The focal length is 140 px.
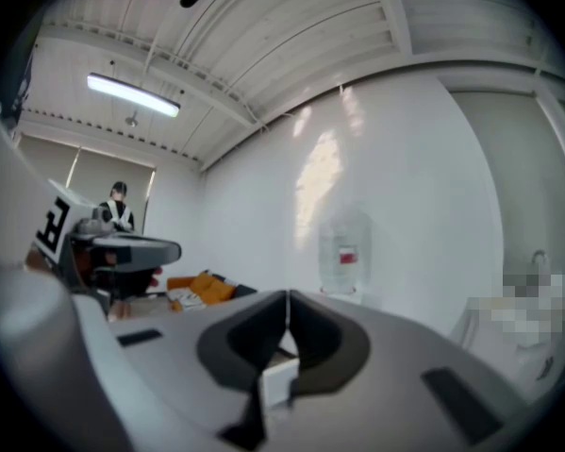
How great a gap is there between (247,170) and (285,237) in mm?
1199

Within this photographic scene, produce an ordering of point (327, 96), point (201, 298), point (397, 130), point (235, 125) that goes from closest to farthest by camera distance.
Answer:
point (397, 130), point (327, 96), point (201, 298), point (235, 125)

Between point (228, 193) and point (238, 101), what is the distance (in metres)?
1.362

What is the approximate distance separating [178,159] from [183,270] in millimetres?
2413

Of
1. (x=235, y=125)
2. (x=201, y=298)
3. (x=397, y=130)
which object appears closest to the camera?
(x=397, y=130)

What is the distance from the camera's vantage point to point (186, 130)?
74.92 inches

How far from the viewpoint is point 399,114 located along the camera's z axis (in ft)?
2.360

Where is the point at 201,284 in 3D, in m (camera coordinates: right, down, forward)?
(-1.211, 0.877, 1.880)

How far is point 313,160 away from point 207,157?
2.640 metres

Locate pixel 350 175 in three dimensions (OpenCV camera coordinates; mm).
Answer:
(521, -390, 981)

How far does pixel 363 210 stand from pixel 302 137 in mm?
1009

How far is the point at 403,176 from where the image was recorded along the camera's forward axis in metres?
0.730

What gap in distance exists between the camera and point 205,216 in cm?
274.8

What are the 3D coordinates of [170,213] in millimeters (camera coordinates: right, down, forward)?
(-2286, -232, 2454)

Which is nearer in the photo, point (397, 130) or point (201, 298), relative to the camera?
point (397, 130)

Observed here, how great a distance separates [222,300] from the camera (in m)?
1.484

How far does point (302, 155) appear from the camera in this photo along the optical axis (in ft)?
4.288

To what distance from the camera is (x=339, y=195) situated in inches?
40.53

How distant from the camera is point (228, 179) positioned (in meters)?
2.251

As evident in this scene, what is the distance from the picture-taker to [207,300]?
1527 mm

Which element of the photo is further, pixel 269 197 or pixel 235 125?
pixel 235 125

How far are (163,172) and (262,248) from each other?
110.50 inches

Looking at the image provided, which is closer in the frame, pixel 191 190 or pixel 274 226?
pixel 274 226
